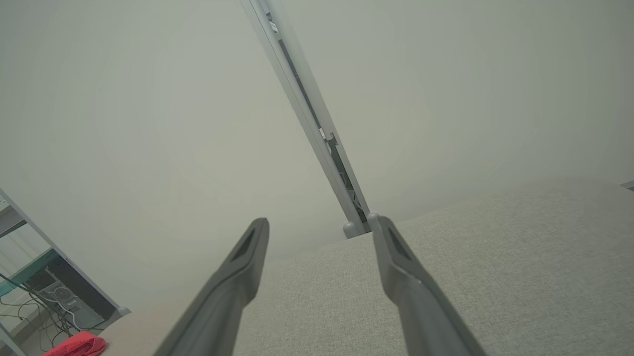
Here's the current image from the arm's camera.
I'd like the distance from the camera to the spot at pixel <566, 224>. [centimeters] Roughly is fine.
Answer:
29
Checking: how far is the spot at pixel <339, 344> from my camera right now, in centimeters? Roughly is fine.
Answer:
27
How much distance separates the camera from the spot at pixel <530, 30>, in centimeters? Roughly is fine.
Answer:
55
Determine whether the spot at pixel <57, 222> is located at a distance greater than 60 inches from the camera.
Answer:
No.
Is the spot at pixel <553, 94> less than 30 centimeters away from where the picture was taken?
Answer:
No.
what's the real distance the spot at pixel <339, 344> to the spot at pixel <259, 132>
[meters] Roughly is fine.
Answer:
0.54
